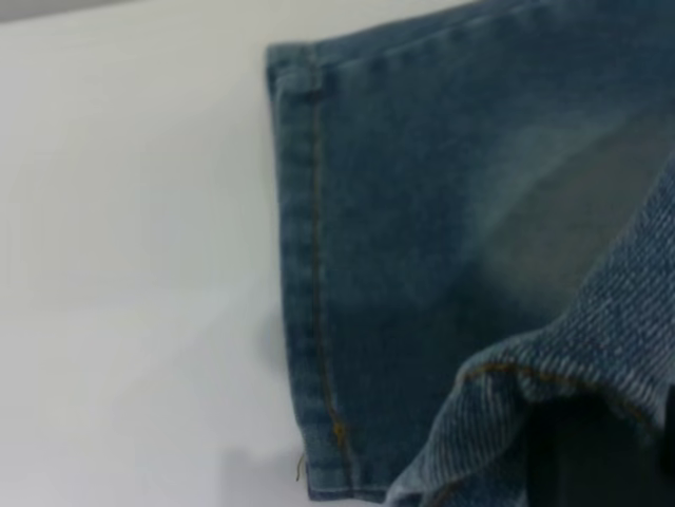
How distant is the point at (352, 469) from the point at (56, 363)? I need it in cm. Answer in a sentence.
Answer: The actual distance between the point at (56, 363) and the point at (352, 469) is close to 12.8 cm.
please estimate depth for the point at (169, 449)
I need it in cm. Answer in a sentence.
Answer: In this image, the depth of the point at (169, 449) is roughly 25.8 cm.
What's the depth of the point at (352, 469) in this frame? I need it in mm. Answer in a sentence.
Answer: The estimated depth of the point at (352, 469) from the camera is 252 mm.
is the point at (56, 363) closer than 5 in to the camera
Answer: no
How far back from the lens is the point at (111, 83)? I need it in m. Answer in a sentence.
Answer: The estimated depth of the point at (111, 83) from the camera is 0.296 m.
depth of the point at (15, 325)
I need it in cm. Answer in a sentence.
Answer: The point at (15, 325) has a depth from the camera of 27.2 cm.
